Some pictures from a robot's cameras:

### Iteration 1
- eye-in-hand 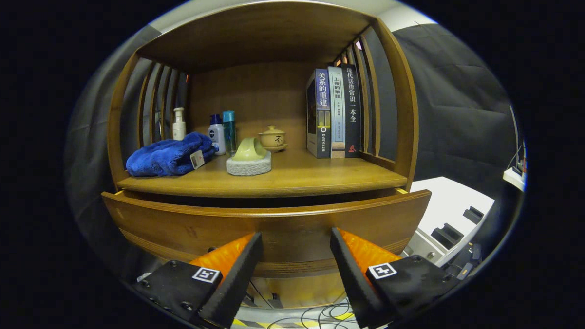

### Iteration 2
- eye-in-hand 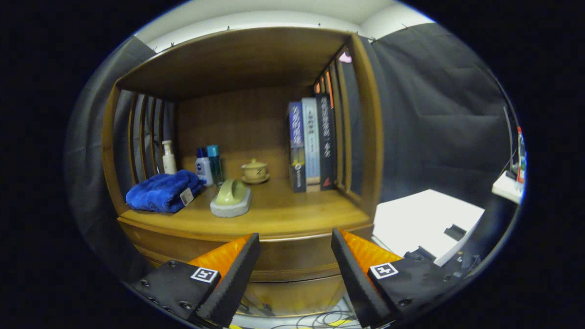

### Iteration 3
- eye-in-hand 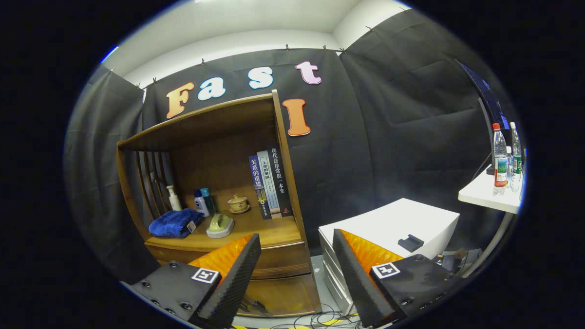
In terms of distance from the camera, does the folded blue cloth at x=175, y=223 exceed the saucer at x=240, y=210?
Nope

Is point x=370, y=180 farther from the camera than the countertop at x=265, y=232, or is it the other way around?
Point x=370, y=180

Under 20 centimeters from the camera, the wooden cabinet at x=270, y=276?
Nope

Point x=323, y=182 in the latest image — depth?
115.4 centimeters

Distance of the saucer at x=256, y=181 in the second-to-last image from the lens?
48.4 centimeters

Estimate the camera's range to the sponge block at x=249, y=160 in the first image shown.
25.2 centimeters

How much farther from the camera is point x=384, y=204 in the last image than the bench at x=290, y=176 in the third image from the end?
85.0 centimeters

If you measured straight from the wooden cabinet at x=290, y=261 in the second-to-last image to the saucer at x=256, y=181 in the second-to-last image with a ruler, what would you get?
31.3 centimeters

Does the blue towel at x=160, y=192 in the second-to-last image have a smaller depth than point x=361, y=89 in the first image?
Yep

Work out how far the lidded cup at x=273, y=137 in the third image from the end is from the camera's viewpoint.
44.7 centimeters

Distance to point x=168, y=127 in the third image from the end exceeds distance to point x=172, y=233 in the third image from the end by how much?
25.4 centimeters

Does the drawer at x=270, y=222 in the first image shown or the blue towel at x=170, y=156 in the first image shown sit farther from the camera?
The blue towel

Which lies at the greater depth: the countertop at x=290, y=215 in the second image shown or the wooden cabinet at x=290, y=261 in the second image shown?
The countertop

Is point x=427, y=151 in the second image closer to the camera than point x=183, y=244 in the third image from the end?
Nope

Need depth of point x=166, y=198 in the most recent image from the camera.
54.1 centimeters

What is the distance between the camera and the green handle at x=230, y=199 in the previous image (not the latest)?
27.9 centimeters

